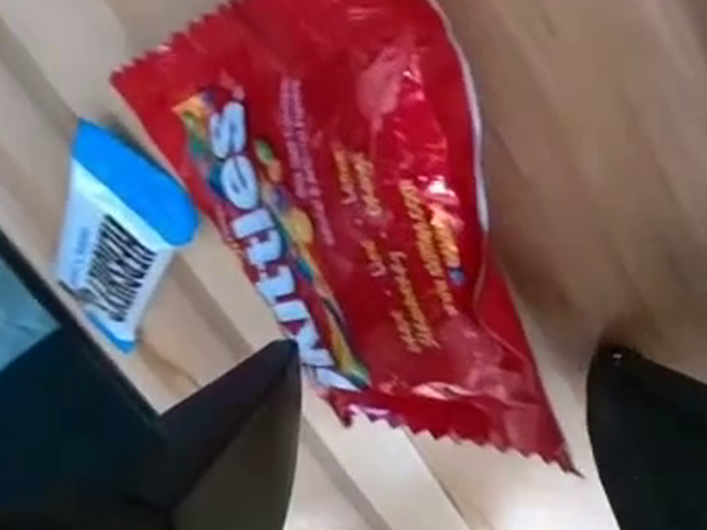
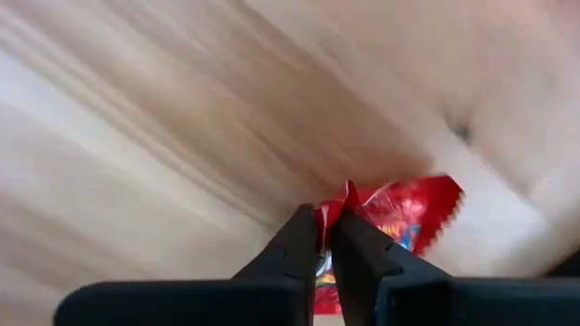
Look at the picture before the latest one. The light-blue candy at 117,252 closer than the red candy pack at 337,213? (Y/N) N
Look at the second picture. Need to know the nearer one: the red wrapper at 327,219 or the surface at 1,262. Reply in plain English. The closer one is the red wrapper at 327,219.
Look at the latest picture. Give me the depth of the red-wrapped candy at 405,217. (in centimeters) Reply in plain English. The red-wrapped candy at 405,217 sits about 11.5 centimeters away.
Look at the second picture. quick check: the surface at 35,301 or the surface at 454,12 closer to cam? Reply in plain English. The closer one is the surface at 454,12.
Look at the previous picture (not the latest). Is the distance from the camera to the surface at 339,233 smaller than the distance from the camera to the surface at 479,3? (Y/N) N
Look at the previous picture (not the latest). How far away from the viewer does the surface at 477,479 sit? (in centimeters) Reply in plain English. Approximately 14.7 centimeters.
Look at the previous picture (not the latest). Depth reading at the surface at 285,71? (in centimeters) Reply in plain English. Roughly 9.4 centimeters.
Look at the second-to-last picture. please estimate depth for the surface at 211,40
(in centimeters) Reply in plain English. Its depth is about 10.3 centimeters.
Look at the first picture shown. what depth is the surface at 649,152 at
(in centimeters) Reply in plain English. Estimated at 7.7 centimeters.
